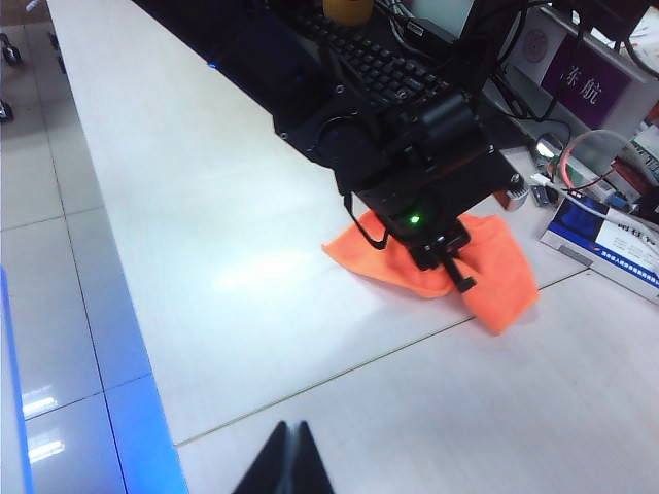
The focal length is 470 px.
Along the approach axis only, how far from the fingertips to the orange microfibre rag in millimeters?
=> around 360 millimetres
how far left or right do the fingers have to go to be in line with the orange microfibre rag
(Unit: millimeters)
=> right: 169 millimetres
